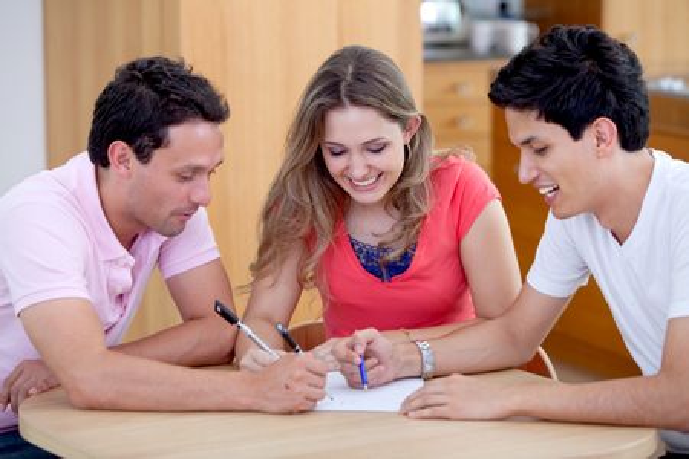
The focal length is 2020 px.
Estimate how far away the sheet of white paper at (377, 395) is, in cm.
328.3
